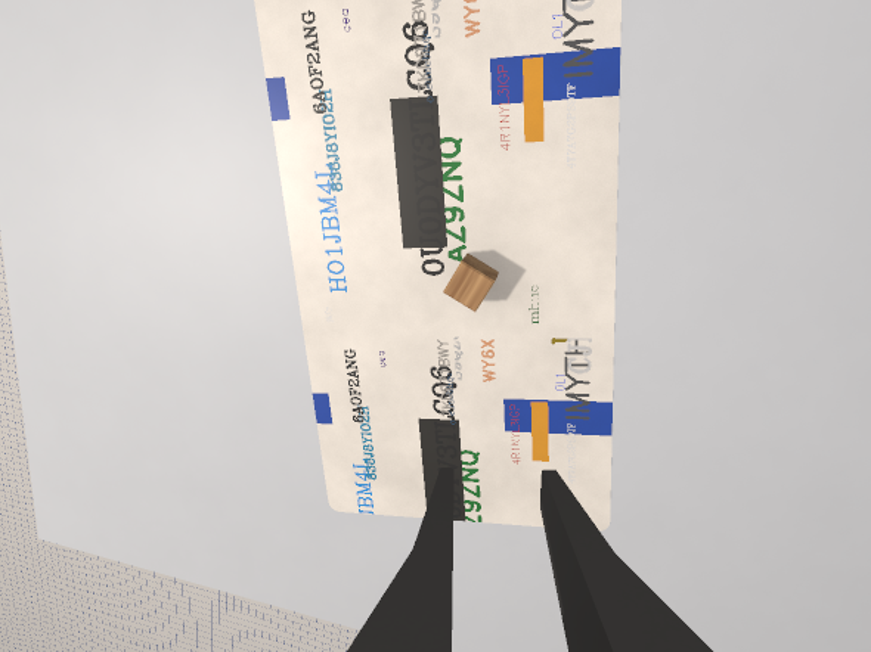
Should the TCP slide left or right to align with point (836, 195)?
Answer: right
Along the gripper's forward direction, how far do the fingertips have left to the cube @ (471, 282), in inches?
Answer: 10.1 in
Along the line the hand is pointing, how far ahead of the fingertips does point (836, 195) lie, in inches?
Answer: 9.4 in
